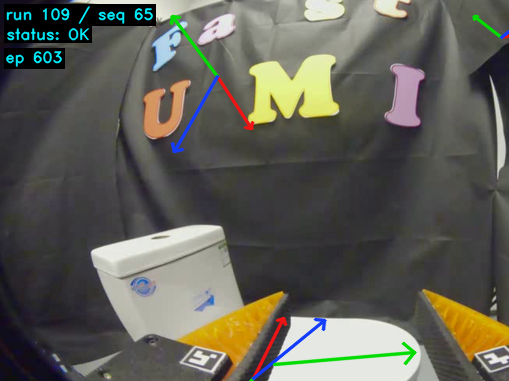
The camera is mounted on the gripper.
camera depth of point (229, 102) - 112 cm
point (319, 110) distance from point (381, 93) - 27 cm
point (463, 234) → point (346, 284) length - 62 cm
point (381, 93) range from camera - 86 cm
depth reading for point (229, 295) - 67 cm
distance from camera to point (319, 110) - 96 cm
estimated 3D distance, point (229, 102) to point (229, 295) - 91 cm
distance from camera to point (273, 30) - 99 cm
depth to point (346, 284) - 109 cm
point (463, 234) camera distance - 74 cm
